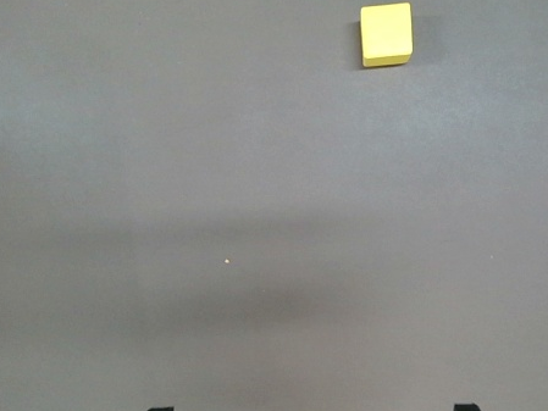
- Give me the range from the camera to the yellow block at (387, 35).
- Somewhere near 0.469 metres.
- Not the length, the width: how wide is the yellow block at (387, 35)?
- It's about 0.050 metres across.
